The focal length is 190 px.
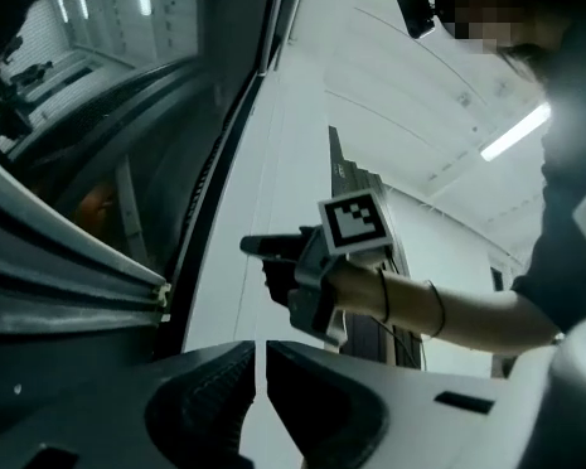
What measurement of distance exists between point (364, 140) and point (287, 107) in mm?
1603

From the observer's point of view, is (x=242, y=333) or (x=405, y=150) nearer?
(x=242, y=333)

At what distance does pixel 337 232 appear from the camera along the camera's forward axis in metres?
0.20

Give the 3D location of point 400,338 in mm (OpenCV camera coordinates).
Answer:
(381, 348, 578)

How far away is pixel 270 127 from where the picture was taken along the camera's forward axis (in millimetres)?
499

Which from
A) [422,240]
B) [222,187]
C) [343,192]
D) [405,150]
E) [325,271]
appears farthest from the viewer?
[422,240]

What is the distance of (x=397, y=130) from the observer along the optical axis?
5.602 ft

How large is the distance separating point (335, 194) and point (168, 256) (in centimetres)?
45.8

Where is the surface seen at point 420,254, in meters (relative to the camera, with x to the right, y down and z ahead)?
(1.537, 0.214, 2.137)

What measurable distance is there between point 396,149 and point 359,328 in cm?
205.0

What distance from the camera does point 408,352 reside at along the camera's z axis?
57.3cm

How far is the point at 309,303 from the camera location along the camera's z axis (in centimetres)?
20.1

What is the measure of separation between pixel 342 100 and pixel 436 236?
2119 mm

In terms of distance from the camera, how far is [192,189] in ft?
0.88

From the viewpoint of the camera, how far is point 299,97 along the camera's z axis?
2.034 ft

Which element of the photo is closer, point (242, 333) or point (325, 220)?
point (325, 220)

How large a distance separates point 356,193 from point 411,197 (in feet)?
9.16

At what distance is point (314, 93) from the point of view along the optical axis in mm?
670

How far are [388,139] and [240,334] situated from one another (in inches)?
86.73

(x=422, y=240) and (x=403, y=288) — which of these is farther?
(x=422, y=240)

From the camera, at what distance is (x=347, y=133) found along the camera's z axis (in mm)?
1813

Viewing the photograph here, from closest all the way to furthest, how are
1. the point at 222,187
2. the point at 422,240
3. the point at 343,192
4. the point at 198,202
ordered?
the point at 198,202
the point at 222,187
the point at 343,192
the point at 422,240

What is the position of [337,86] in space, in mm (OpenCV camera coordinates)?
(407, -1235, 1397)
